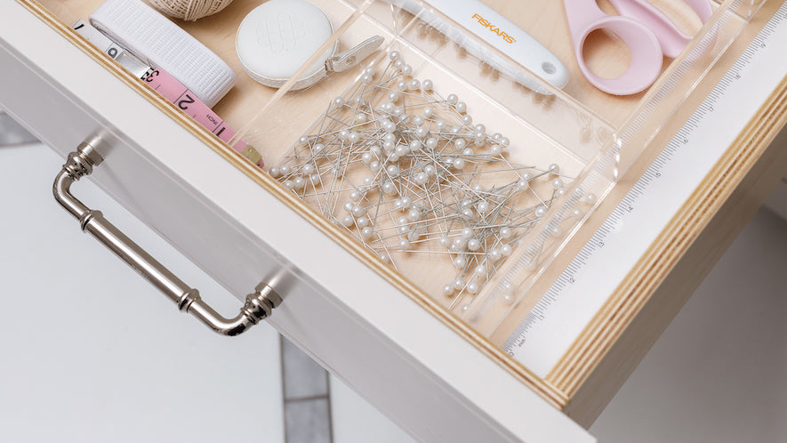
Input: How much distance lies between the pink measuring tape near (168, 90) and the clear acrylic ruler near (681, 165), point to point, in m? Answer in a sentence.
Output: From the pink measuring tape near (168, 90) to the clear acrylic ruler near (681, 165) it is 0.288 m.
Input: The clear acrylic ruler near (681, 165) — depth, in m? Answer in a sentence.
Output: Measured from the camera, the clear acrylic ruler near (681, 165) is 0.758 m away.
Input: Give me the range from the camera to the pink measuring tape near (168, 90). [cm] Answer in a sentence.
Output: The range from the camera to the pink measuring tape near (168, 90) is 77.7 cm.
